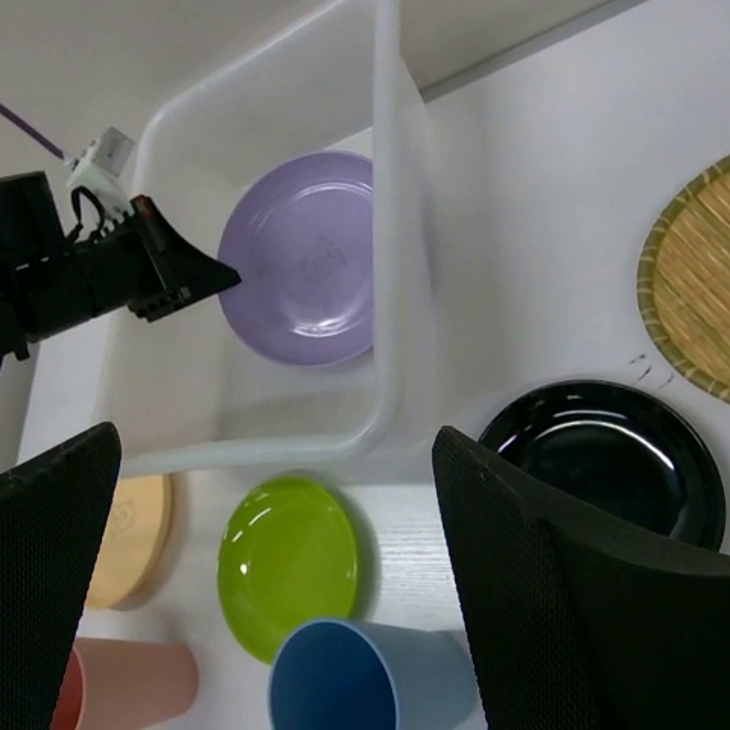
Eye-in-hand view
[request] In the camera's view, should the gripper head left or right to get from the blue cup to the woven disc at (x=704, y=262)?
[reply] right
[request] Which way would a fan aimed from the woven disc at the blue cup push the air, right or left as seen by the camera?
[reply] left
